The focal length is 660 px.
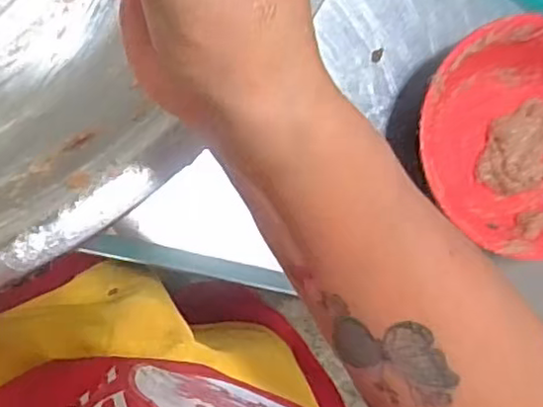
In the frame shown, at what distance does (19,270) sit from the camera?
273 mm

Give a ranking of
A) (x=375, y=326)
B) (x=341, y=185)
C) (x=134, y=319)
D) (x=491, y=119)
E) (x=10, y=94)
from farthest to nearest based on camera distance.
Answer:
(x=491, y=119) → (x=10, y=94) → (x=134, y=319) → (x=375, y=326) → (x=341, y=185)

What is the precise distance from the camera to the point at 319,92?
0.681 feet

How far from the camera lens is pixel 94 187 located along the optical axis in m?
0.28

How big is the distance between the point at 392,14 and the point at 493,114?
111 mm

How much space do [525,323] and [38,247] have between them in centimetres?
20.0

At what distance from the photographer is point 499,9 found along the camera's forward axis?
22.21 inches

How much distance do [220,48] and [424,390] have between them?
15.6 cm

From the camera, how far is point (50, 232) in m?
0.28

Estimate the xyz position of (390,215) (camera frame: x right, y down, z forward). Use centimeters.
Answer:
(3.9, 0.5, 23.2)

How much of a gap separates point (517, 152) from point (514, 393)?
31.5cm

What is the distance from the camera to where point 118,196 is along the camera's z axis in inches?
11.28

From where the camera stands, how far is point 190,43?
186mm

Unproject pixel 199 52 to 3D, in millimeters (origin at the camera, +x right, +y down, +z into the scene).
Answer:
(-21, -42, 187)

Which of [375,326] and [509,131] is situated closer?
[375,326]

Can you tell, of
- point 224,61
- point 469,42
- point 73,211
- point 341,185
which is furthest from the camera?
point 469,42

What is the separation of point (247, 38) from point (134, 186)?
0.404ft

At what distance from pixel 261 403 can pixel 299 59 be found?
0.548 feet

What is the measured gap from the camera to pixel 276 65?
192 mm

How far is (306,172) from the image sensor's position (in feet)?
0.70

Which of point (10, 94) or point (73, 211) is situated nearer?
point (73, 211)

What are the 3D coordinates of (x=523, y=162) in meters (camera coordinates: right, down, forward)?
(0.186, -0.030, 0.539)

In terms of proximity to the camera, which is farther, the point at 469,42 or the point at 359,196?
the point at 469,42
